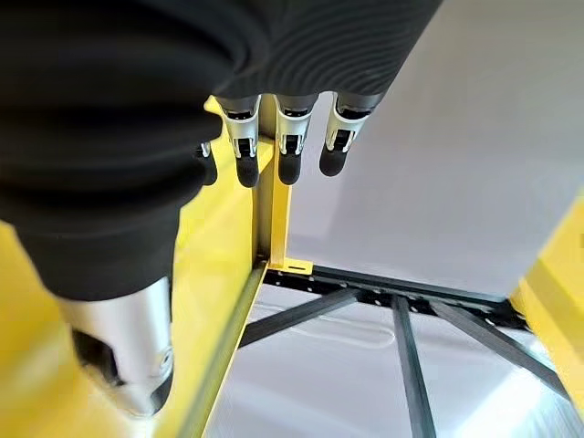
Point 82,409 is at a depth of 0.123 m.
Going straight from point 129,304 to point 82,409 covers 0.091 m.
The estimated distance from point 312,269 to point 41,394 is 0.516 m.
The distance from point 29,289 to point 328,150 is 0.154 m.
